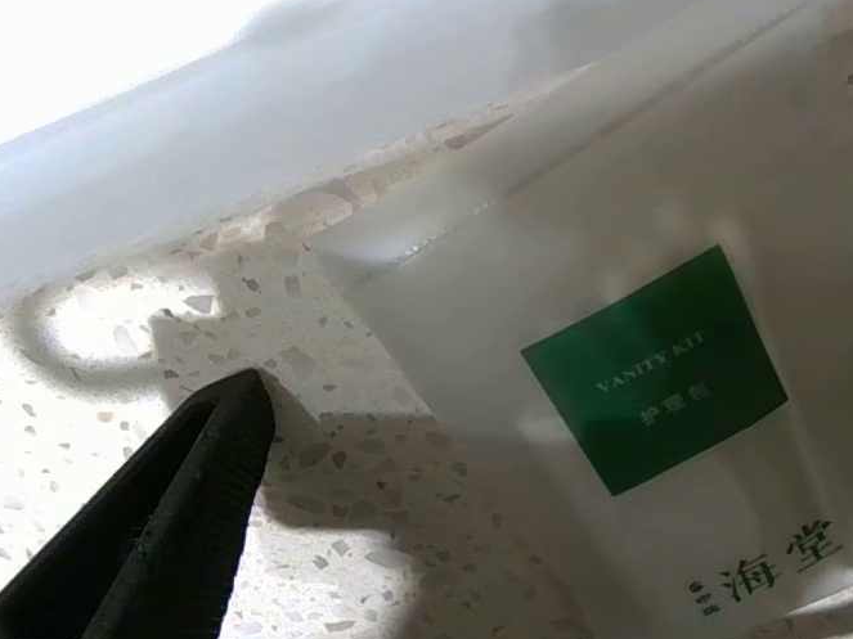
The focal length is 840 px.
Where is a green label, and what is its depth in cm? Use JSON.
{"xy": [654, 370], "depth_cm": 12.1}
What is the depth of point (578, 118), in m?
0.10
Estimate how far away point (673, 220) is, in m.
0.11
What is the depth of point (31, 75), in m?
0.10
